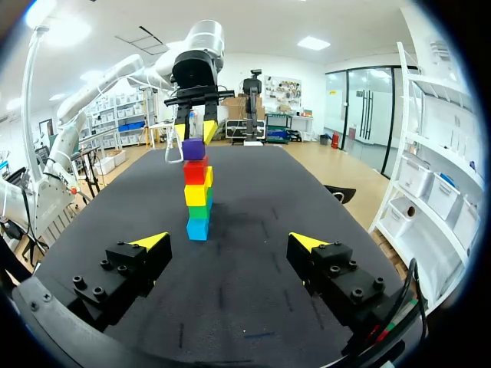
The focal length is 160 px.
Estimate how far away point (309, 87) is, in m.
4.012
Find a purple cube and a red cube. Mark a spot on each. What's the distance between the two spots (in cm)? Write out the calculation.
Purple cube: pixel (193, 147), depth ≈ 23.7 cm
Red cube: pixel (195, 169), depth ≈ 23.5 cm
Difference in the image plane ≈ 3.3 cm
Depth difference = 23.7 − 23.5 = 0.2 cm
Total distance = √(difference in the image plane² + depth difference²) = √(3.3² + 0.2²) = 3.3 cm
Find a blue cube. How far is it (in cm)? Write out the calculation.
Pixel: (196, 226)
Opposite edges: (187, 229), (208, 229)
Size in pixels = 208 − 187 = 21 px
Real size ≈ 3.4 cm
Distance from the camera = focal length × real size / size in pixels = 160 × 3.4 / 21 = 25.9 cm
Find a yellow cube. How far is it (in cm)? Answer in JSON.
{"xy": [195, 193], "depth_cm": 24.2}
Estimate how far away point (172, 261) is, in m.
0.210
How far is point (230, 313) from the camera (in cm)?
14.2
